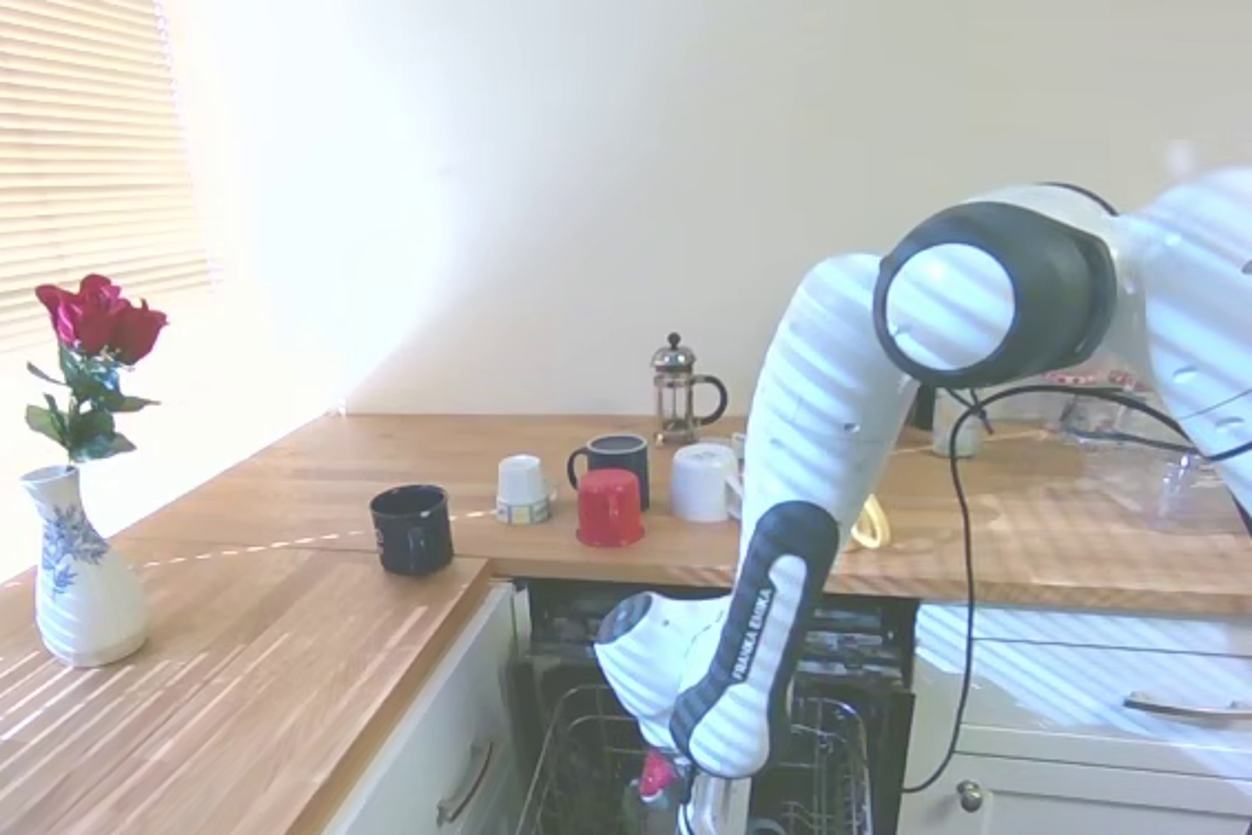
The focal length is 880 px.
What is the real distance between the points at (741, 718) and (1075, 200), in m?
0.419
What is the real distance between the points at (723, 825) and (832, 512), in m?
0.355
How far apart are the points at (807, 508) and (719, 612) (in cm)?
18.9
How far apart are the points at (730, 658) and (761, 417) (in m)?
0.187
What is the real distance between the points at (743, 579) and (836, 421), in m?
0.134
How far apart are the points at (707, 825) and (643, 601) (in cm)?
21.4
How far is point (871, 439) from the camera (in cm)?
63.2
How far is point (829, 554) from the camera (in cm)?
64.1
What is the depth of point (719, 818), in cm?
83.3
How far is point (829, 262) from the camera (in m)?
0.615
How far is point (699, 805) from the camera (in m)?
0.827
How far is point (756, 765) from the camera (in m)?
0.713
